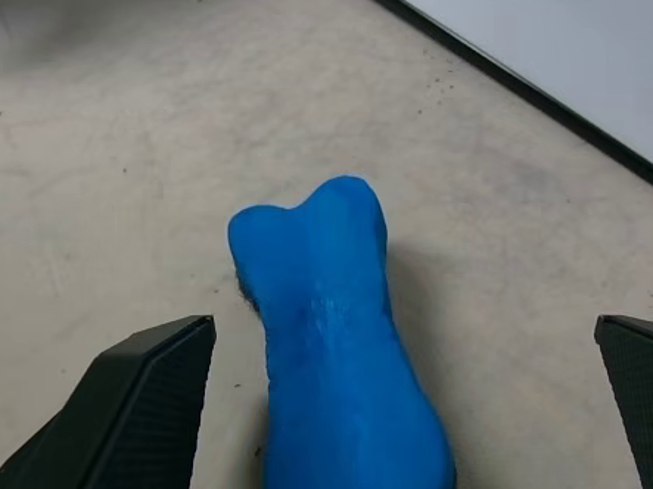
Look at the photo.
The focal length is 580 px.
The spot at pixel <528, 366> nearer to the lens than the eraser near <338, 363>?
no
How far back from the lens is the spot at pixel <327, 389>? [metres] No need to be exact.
~0.11 m
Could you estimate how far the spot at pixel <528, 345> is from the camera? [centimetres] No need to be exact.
~13 cm
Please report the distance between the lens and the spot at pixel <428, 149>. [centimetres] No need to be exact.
~18 cm
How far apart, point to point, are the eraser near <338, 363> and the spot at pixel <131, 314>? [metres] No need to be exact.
~0.06 m
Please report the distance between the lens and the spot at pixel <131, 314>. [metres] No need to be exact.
~0.14 m
